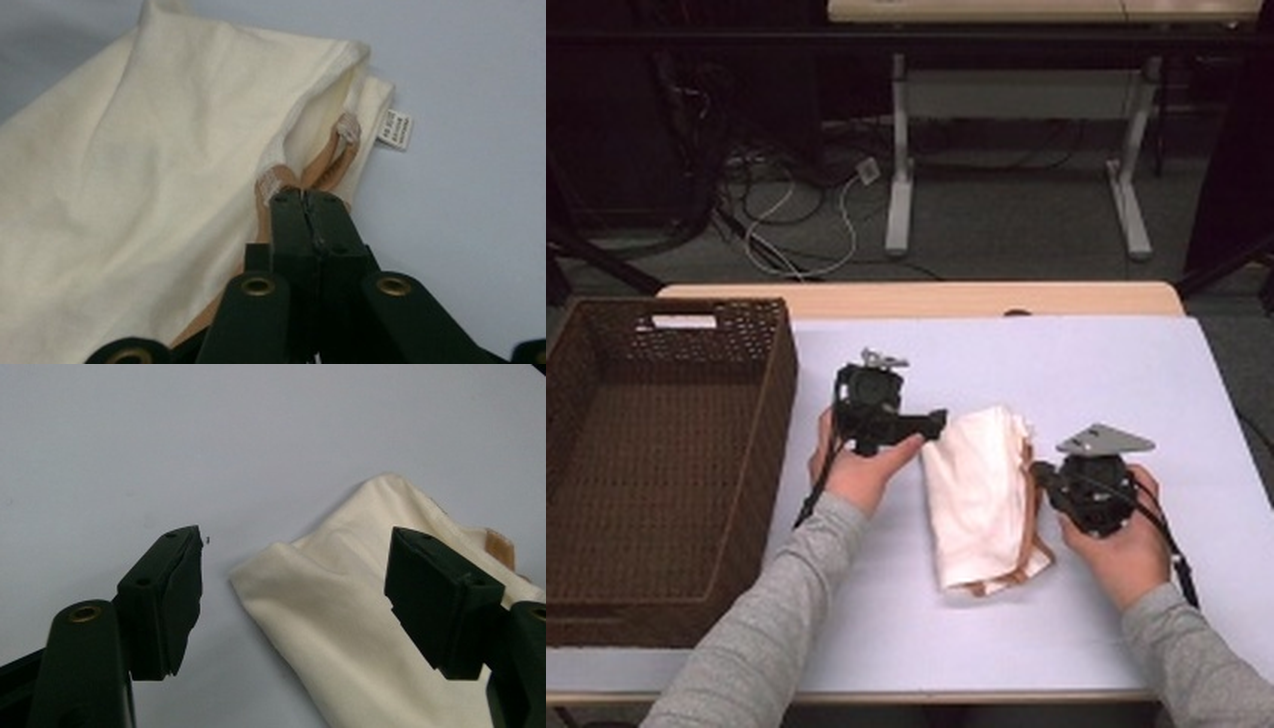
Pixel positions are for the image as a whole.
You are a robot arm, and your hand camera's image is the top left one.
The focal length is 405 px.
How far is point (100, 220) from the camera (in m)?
0.132
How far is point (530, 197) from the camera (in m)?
0.153
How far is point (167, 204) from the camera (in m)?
0.140
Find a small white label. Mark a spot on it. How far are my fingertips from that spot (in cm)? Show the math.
Where the fingertips would meet: pixel (299, 229), depth ~ 11.2 cm
Small white label: pixel (396, 131), depth ~ 17.1 cm
Forward = object depth - fingertip depth = 17.1 - 11.2 = 5.9 cm
Right of the fingertips ~ 4.6 cm
Down from the fingertips ~ -3.7 cm
Distance = sqrt(forward**2 + right**2 + down**2) = sqrt(5.9**2 + 4.6**2 + (-3.7)**2) = 8.3 cm
